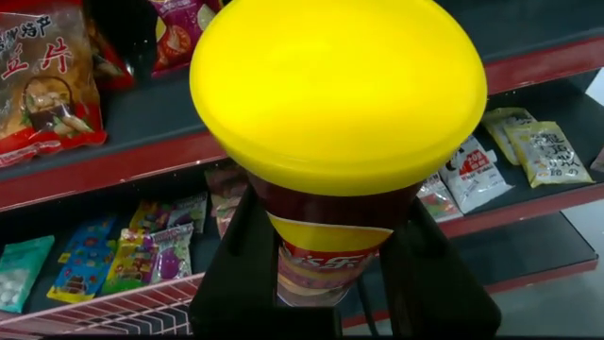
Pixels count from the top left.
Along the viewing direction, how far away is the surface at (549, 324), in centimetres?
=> Approximately 97.4 centimetres
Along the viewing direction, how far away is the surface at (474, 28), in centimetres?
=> Approximately 42.6 centimetres
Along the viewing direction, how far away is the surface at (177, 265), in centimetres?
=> Approximately 70.4 centimetres
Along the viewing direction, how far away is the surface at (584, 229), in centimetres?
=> Approximately 116.2 centimetres
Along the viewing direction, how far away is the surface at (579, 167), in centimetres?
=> Approximately 71.3 centimetres
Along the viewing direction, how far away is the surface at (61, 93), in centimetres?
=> Approximately 40.5 centimetres
